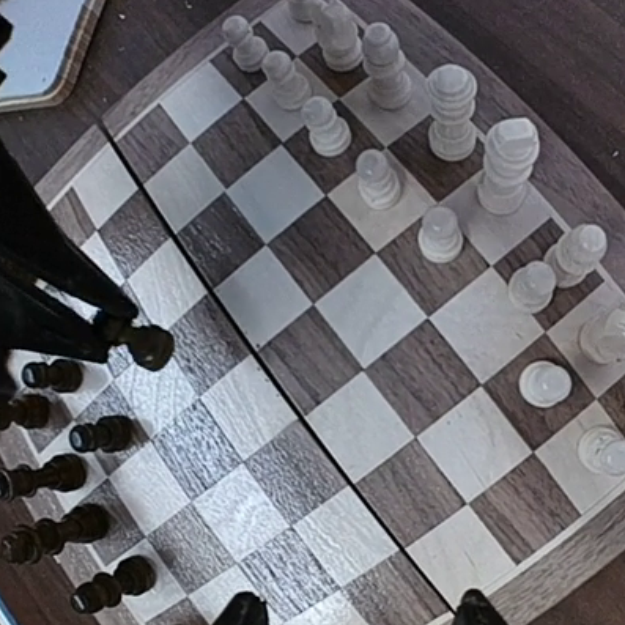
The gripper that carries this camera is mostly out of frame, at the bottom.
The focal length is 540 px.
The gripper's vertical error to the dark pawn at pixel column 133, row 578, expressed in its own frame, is 0.083 m down.
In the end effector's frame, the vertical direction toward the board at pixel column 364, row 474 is down.
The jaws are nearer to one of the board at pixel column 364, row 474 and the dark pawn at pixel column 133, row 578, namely the board.
